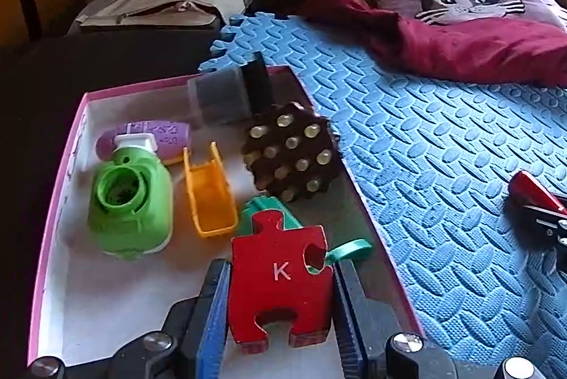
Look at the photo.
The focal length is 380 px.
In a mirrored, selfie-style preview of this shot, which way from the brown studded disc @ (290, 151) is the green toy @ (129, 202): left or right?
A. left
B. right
B. right
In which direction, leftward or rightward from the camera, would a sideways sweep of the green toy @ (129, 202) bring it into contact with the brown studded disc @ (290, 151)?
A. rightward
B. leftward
A. rightward
